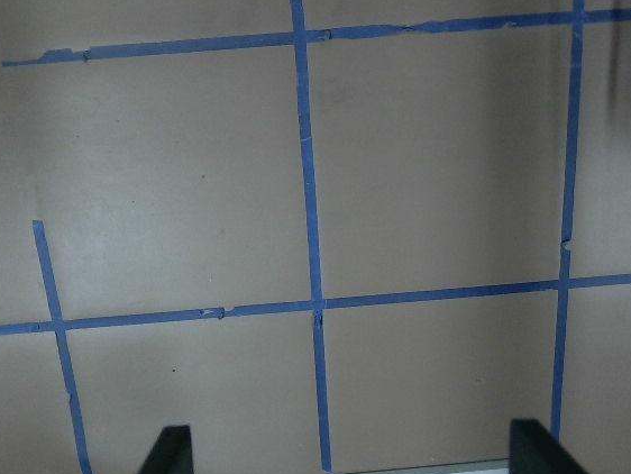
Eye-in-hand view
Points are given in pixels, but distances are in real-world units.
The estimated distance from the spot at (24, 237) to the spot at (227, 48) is 25 centimeters.
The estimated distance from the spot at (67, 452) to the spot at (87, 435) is 3 centimeters.
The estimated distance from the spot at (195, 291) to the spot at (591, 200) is 38 centimeters.
